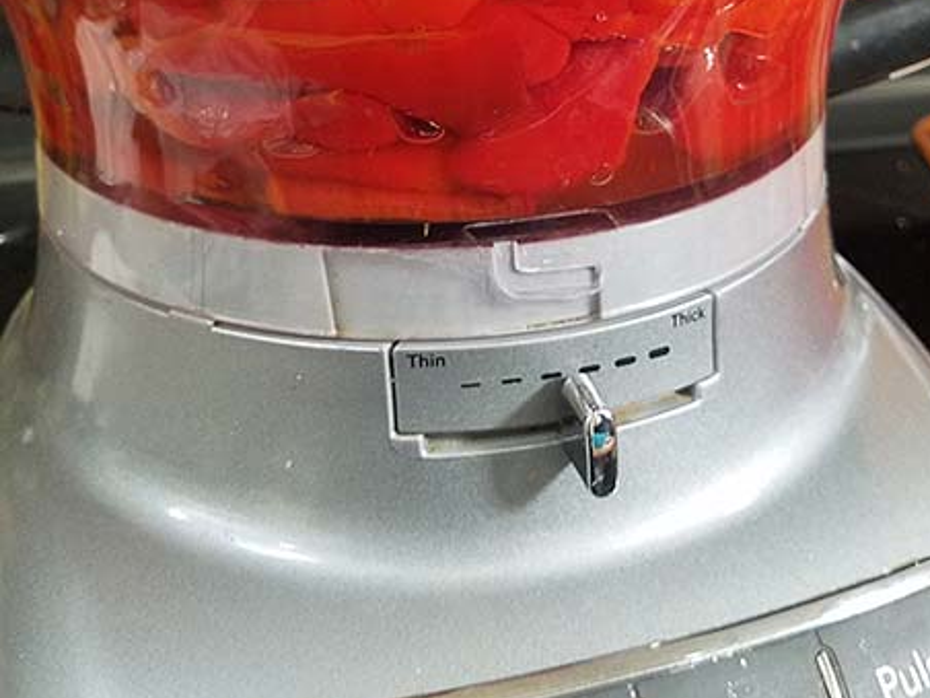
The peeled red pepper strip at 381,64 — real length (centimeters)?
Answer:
9.0 centimeters
